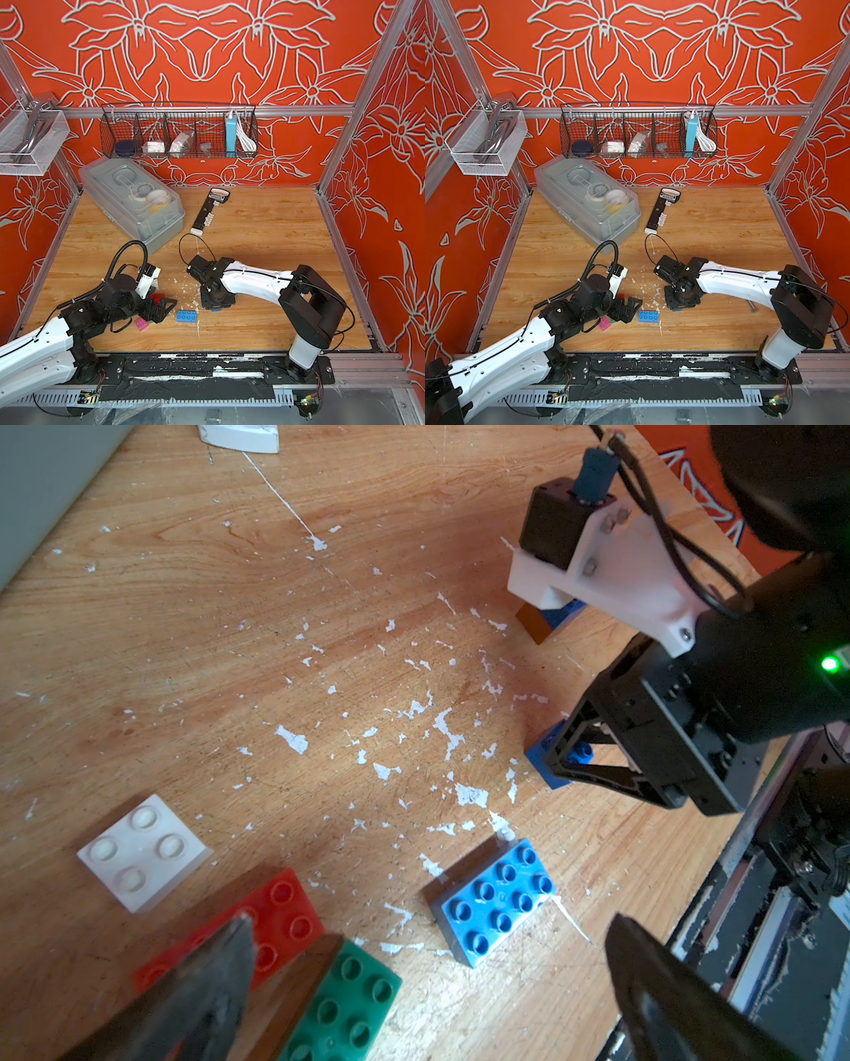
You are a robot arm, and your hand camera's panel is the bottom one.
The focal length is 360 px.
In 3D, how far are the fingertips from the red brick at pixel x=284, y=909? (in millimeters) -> Roughly 89 mm.
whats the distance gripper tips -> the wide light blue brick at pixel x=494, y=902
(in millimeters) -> Roughly 104 mm.
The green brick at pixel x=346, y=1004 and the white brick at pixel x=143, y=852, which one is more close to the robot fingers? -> The green brick.
